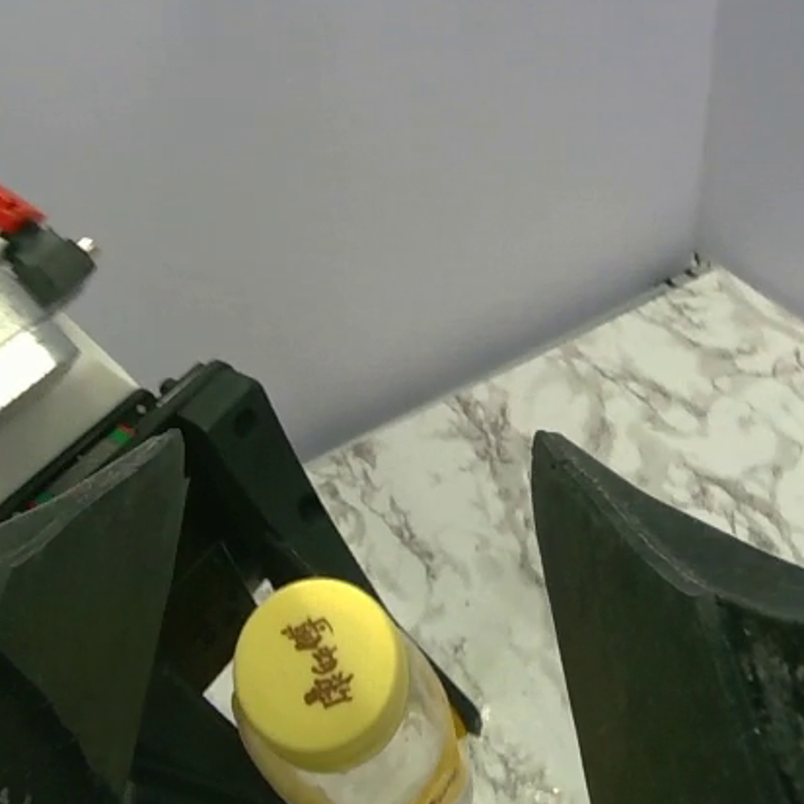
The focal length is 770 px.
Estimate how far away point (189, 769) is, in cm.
18.0
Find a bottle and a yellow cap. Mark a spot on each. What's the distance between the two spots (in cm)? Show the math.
Bottle: pixel (343, 715), depth: about 13.5 cm
Yellow cap: pixel (322, 666), depth: about 13.9 cm
Gap across the image: about 0.8 cm
Depth gap = 13.9 - 13.5 = 0.4 cm
Straight-line distance = sqrt(gap across the image^2 + depth gap^2) = sqrt(0.8^2 + 0.4^2) = 0.9 cm
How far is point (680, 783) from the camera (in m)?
0.075
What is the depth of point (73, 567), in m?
0.097
